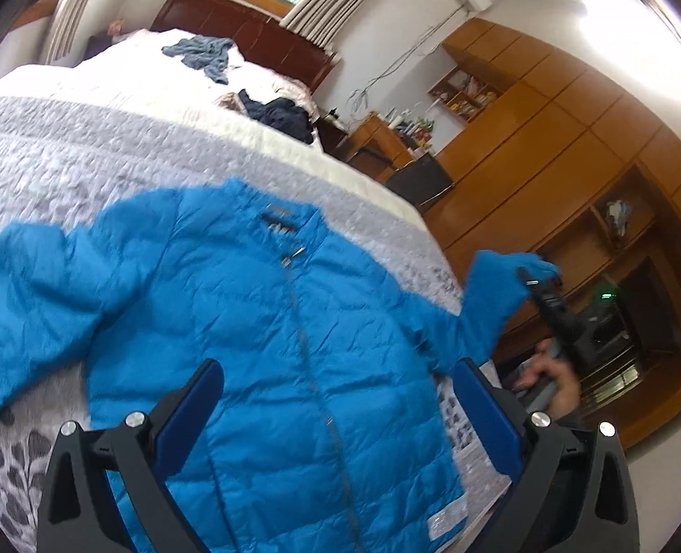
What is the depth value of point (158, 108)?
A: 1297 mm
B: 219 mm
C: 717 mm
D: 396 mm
D: 396 mm
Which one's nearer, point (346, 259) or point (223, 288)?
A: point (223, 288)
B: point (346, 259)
A: point (223, 288)
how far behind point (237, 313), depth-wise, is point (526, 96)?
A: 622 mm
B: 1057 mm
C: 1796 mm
B: 1057 mm
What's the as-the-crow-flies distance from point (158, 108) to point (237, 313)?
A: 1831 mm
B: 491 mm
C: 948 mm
B: 491 mm
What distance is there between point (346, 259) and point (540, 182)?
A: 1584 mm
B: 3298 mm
A: 1584 mm
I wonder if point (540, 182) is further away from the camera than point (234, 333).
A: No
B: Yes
B: Yes
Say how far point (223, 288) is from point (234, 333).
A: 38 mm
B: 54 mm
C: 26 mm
B: 54 mm
